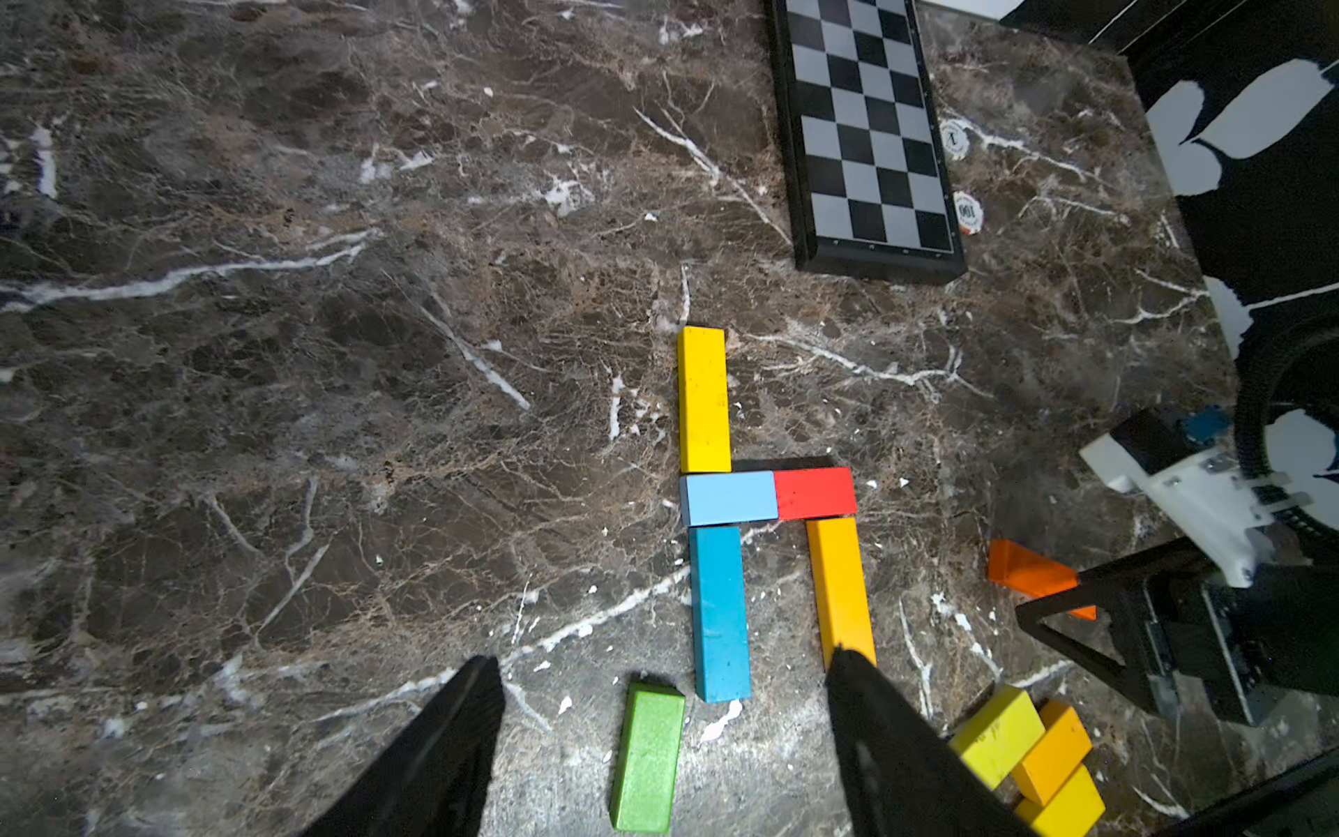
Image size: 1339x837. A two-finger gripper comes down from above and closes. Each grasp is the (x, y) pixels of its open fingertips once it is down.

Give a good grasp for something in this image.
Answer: [[742, 463], [754, 532]]

